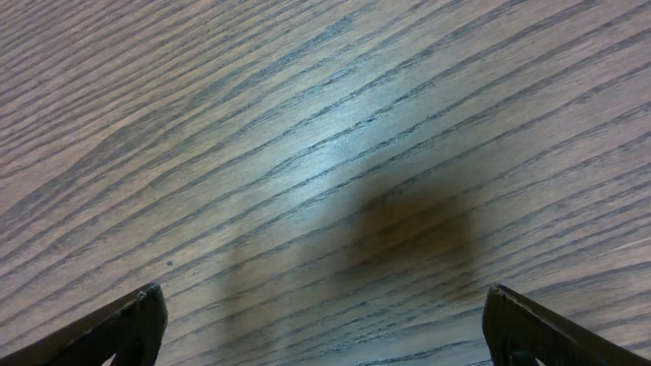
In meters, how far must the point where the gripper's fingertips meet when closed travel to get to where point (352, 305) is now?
0.04

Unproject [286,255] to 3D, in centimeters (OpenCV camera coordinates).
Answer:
(-1.5, 3.0, 13.3)

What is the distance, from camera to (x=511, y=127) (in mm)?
120

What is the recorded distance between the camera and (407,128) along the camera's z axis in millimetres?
125

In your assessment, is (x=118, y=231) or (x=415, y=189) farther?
(x=118, y=231)

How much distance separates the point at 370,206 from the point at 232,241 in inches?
2.31

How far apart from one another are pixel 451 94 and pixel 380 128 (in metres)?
0.03

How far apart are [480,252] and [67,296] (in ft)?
0.59

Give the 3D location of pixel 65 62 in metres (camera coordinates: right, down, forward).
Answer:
(-0.117, -0.054, 0.149)

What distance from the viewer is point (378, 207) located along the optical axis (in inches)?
5.01

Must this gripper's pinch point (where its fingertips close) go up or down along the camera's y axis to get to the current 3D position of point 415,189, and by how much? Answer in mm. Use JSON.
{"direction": "up", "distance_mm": 32}

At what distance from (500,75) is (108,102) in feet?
0.53

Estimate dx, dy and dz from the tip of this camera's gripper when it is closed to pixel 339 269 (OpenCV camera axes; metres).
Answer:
(0.007, 0.000, 0.035)

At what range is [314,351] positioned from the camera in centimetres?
13.2

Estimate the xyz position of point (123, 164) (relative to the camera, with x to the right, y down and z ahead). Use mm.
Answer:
(-88, -8, 145)

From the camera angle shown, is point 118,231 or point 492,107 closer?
point 492,107

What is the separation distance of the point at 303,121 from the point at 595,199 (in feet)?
0.36

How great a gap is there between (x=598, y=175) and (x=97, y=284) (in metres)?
0.21

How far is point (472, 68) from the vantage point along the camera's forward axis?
12.2 cm

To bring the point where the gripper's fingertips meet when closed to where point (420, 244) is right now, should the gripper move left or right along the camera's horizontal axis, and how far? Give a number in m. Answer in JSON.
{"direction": "right", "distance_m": 0.037}

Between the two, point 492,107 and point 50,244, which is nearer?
point 492,107

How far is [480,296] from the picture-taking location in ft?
0.40

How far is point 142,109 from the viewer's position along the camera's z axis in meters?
0.14

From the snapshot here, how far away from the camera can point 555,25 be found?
11.7 centimetres

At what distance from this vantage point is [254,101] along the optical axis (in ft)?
0.44
